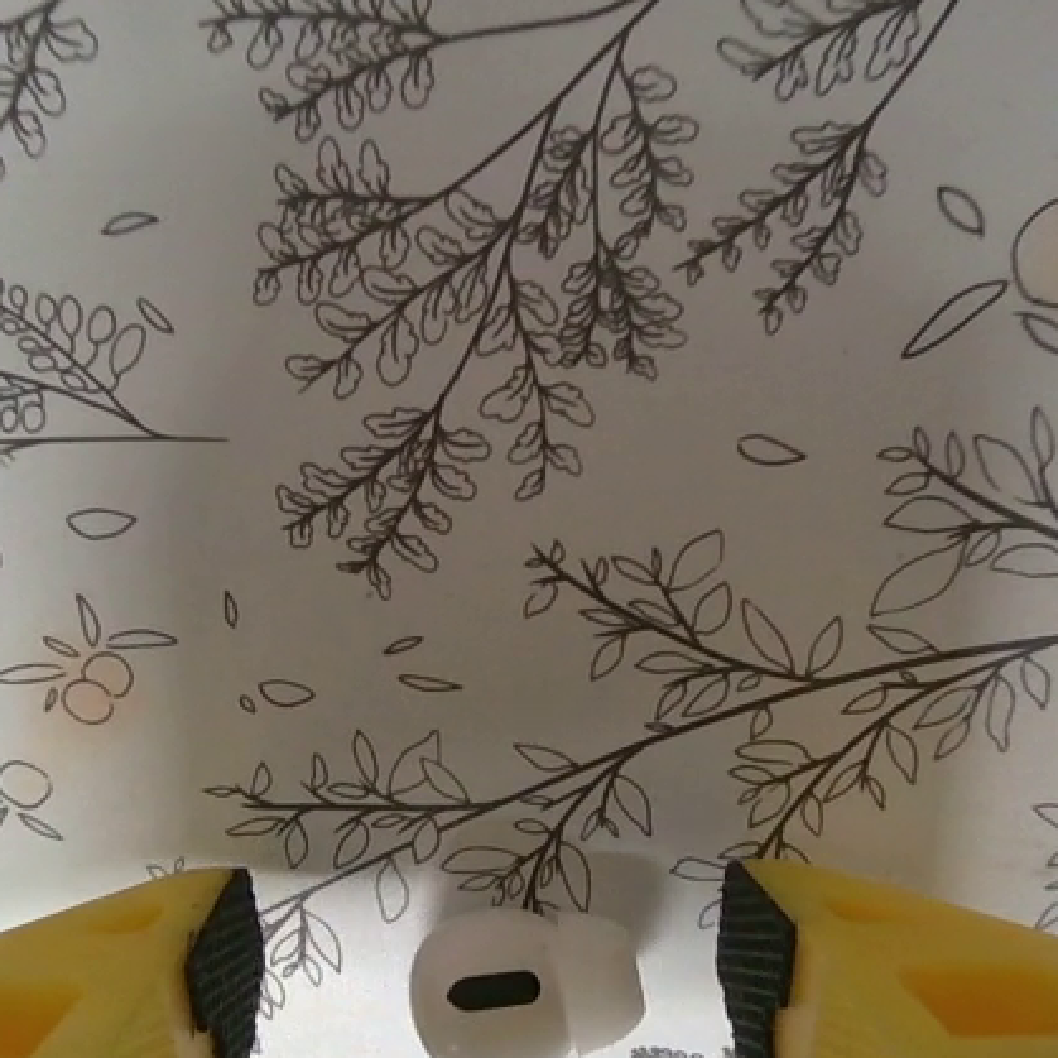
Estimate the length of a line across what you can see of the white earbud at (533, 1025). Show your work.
Physical span ~ 2.1 cm
Edges: (415, 1025), (632, 1025)
Span in the image = 632 - 415 = 217 px
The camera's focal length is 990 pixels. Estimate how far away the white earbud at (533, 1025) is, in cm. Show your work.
Depth = focal length * physical span / span in the image = 990 * 2.1 / 217 = 9.6 cm
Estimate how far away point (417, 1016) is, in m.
0.09
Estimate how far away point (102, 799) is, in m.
0.10
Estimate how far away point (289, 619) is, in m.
0.09
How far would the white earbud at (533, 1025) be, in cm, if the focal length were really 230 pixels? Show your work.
Depth = focal length * physical span / span in the image = 230 * 2.1 / 217 = 2.2 cm
